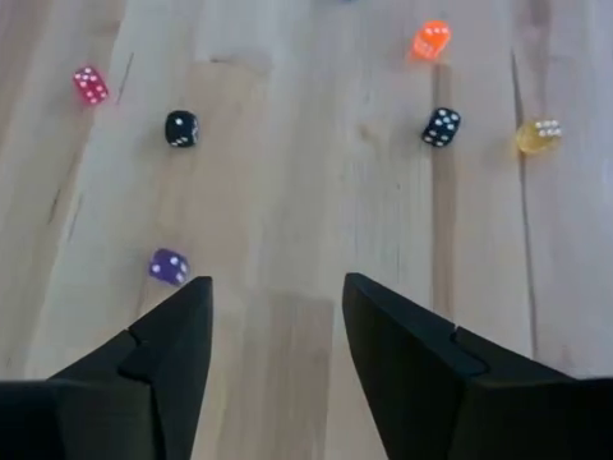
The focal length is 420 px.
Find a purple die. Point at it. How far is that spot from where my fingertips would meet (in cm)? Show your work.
Where the fingertips would meet: at (285, 300), depth: about 10.9 cm
Purple die: at (169, 267), depth: about 18.5 cm
Forward = object depth - fingertip depth = 18.5 - 10.9 = 7.6 cm
Right of the fingertips: about -4.4 cm
Down from the fingertips: about -0.2 cm
Distance = sqrt(forward^2 + right^2 + down^2) = sqrt(7.6^2 + (-4.4)^2 + (-0.2)^2) = 8.8 cm
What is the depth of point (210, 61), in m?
0.231
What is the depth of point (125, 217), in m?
0.205
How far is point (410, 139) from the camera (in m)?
0.213
